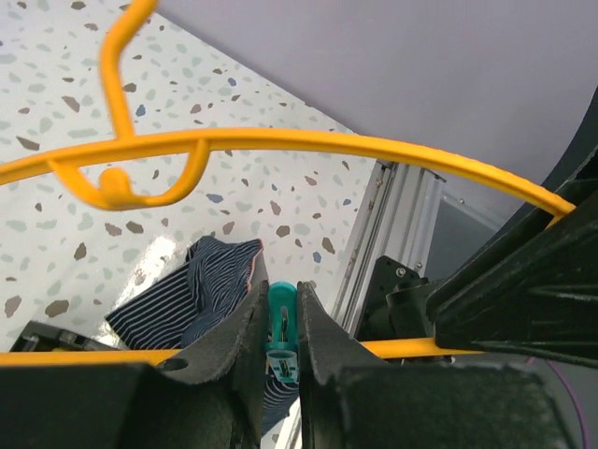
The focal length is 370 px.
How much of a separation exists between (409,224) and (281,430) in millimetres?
348

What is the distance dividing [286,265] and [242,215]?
0.09 m

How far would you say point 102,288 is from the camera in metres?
0.39

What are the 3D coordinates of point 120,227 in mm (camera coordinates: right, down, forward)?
(-214, 0, 420)

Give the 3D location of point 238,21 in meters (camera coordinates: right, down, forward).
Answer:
(-0.097, -0.301, 0.529)

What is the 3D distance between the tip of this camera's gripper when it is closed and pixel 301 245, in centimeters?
34.9

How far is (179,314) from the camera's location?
39.4cm

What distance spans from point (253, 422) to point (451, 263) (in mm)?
548

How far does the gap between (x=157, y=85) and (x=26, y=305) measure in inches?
12.65

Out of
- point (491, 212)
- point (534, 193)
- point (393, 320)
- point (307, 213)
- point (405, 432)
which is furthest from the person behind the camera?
point (491, 212)

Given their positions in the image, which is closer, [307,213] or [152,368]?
[152,368]

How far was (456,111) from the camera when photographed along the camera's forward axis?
52.1 centimetres

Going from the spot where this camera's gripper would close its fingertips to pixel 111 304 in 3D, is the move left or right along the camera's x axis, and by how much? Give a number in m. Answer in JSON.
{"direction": "left", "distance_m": 0.199}

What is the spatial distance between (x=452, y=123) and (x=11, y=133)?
1.881 feet

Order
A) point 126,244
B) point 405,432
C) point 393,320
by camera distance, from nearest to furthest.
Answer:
point 405,432 → point 393,320 → point 126,244

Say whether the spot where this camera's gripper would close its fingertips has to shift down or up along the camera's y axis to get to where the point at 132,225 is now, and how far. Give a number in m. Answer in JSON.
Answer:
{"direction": "up", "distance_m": 0.026}

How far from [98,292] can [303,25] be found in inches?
16.72

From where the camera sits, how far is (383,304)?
0.49 m

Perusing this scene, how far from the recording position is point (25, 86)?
0.44m

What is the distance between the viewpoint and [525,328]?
12.4cm

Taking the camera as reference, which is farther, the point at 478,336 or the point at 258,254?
the point at 258,254

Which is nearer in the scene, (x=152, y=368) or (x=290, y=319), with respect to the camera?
(x=152, y=368)

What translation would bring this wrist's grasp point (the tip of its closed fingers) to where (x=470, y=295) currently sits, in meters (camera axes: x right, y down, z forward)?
(0.067, -0.001, -0.020)

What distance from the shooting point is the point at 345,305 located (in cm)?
48.7

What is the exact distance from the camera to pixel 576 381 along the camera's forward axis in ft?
1.89

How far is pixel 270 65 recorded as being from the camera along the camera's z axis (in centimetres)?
57.2

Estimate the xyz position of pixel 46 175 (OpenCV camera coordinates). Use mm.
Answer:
(-295, -59, 410)
